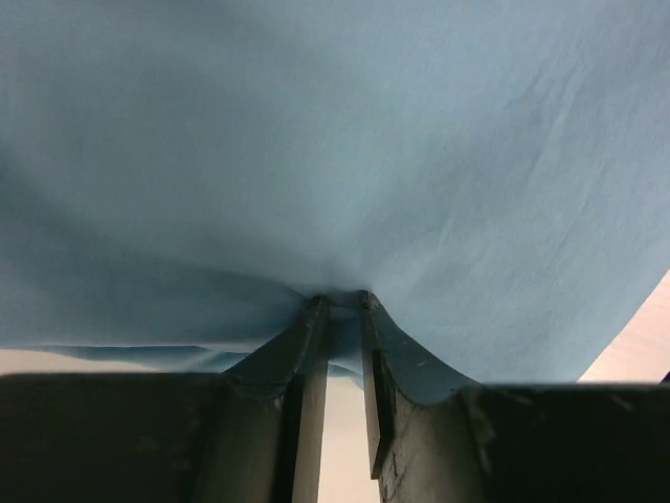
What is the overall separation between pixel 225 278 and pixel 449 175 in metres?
0.080

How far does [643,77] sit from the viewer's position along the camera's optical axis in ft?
0.421

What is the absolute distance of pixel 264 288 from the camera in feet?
0.459

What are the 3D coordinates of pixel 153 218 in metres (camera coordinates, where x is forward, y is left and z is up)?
(0.124, 0.057, 0.010)

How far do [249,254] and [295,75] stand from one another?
0.184ft

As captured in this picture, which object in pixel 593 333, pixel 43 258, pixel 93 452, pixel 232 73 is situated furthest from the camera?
pixel 593 333

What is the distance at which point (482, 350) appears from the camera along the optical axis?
0.175m

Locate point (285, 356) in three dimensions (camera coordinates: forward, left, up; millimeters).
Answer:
(88, 12, -22)

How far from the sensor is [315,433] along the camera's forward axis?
0.093 metres

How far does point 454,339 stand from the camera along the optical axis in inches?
6.61

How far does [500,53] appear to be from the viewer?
0.116m

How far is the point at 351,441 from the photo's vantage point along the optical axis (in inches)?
7.39

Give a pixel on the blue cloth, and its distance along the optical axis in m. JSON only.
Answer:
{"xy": [335, 136], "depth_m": 0.119}

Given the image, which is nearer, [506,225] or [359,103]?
[359,103]

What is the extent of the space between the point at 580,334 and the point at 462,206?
9.7cm

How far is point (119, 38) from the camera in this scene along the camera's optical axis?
10.0 cm

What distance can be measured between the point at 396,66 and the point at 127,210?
8.9cm

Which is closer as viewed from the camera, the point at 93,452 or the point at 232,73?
the point at 93,452
